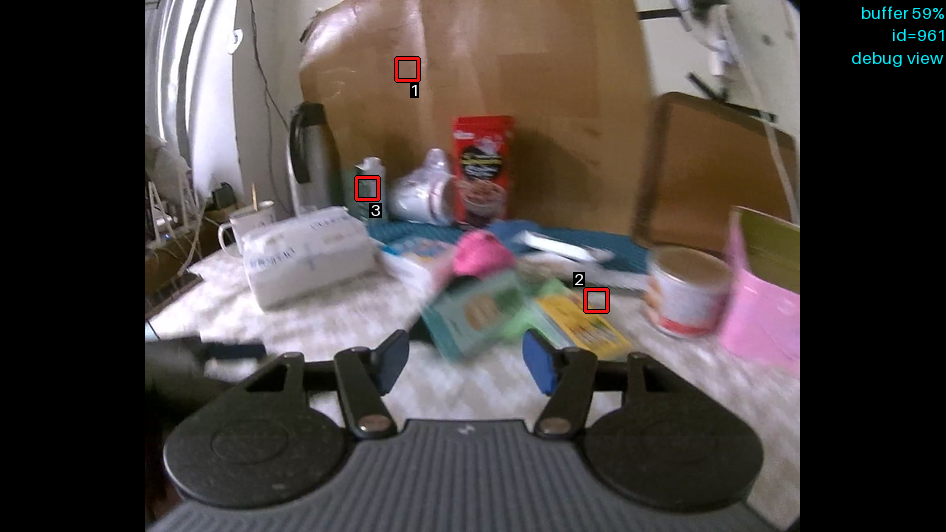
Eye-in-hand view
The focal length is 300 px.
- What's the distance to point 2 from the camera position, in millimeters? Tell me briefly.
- 263 millimeters, roughly.
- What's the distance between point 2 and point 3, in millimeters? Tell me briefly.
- Around 422 millimeters.
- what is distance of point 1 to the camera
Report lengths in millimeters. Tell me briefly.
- 496 millimeters.
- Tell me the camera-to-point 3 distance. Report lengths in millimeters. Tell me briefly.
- Maybe 510 millimeters.
